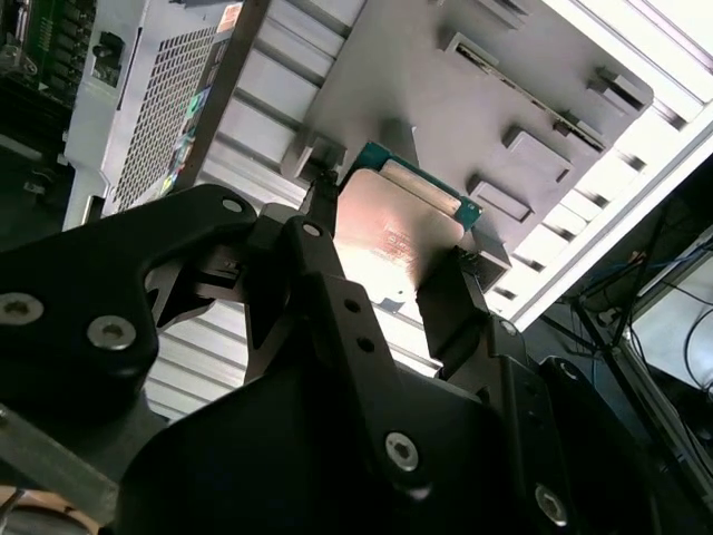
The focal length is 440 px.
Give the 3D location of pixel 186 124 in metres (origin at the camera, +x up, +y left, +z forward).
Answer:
(0.099, 0.118, 0.310)

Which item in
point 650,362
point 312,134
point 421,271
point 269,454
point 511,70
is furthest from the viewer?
point 650,362

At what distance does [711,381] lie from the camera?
1471 mm

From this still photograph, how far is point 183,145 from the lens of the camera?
0.329 metres

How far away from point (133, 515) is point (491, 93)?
1.135 feet

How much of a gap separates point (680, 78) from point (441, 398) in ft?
1.206

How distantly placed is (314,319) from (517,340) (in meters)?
0.060

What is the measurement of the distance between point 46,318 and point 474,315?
0.105 metres

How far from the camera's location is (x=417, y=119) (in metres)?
0.343

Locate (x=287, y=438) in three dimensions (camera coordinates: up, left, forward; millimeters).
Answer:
(-26, 10, 65)

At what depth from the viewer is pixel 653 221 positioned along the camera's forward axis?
1287mm

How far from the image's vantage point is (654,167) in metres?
0.362

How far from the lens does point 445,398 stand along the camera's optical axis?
8.5cm

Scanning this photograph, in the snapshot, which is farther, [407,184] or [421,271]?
[421,271]

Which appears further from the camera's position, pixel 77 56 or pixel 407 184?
pixel 77 56

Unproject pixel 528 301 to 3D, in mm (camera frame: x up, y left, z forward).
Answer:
(-36, -175, 443)

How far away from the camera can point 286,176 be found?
1.228ft

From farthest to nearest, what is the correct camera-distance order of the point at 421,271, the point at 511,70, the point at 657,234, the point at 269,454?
the point at 657,234 > the point at 511,70 > the point at 421,271 > the point at 269,454

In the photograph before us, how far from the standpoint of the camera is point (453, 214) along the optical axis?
142mm

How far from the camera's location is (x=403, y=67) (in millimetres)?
323

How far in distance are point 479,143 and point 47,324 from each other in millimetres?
340

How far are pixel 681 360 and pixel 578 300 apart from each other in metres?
0.462

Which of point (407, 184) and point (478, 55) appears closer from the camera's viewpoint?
point (407, 184)
